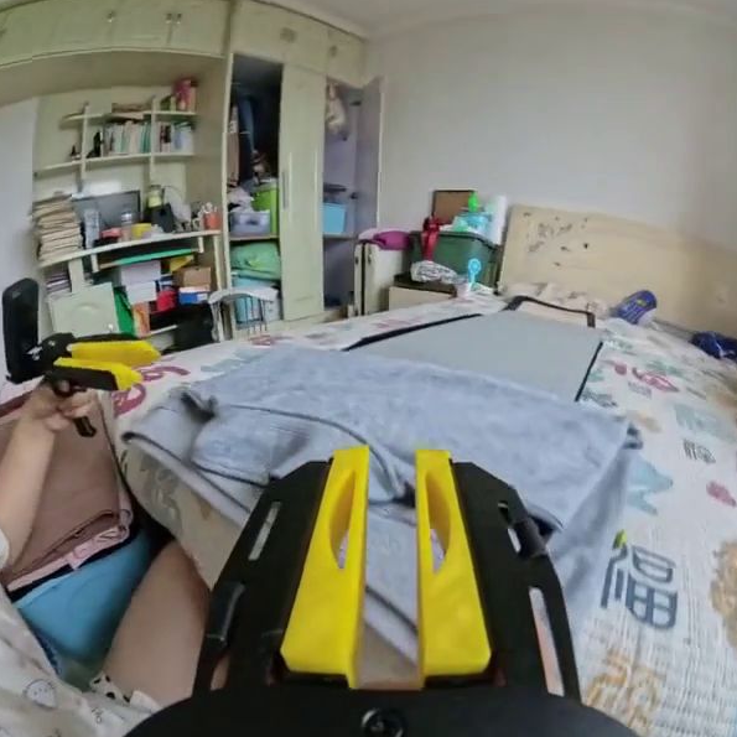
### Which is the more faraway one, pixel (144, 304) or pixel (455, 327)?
pixel (144, 304)

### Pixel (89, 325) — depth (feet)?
approximately 7.4 ft

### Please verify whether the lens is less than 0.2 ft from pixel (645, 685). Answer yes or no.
no

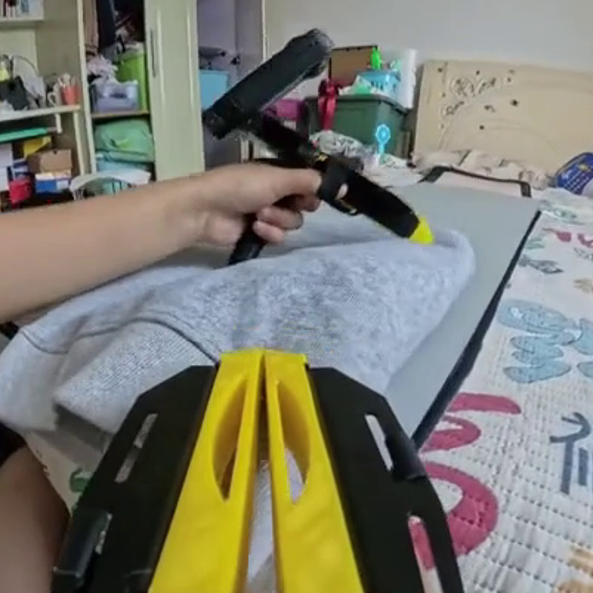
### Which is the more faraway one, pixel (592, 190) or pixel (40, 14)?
pixel (40, 14)

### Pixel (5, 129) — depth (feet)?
approximately 8.2 ft

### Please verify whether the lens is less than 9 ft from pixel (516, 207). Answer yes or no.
yes

